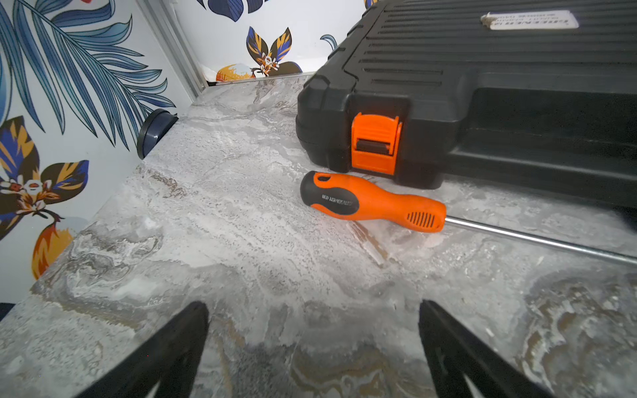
### Relative to the hand, does the orange-handled screwdriver located at [372, 203] fall on the left or right?
right

